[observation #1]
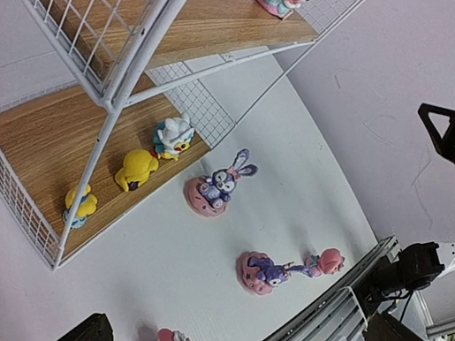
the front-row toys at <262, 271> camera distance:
37.7 cm
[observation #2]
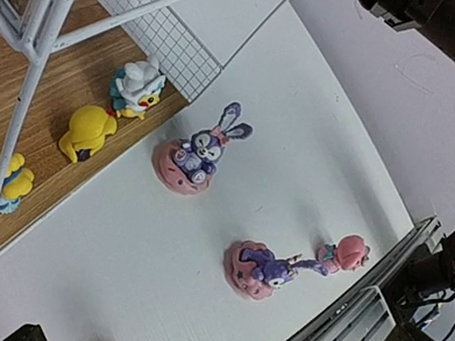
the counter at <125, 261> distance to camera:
33.7 cm
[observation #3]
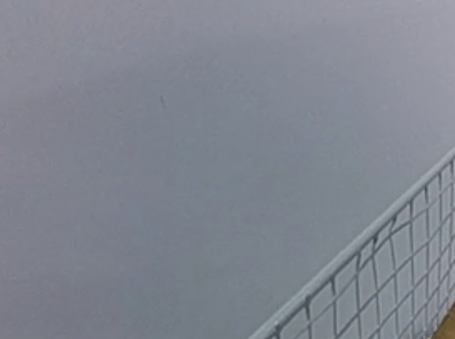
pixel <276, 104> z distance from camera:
60.9 cm
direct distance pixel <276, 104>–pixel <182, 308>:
24.3 cm
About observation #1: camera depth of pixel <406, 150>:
66.5 cm
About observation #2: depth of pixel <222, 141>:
40.2 cm
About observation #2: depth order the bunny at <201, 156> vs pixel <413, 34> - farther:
pixel <413, 34>
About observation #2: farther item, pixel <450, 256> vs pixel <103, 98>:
pixel <450, 256>
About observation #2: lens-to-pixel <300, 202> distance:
52.2 cm
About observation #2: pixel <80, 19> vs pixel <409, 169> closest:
pixel <80, 19>
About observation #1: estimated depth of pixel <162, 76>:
48.2 cm
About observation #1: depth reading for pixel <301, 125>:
73.9 cm
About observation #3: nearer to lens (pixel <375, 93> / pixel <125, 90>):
pixel <125, 90>
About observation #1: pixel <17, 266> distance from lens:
23.8 cm
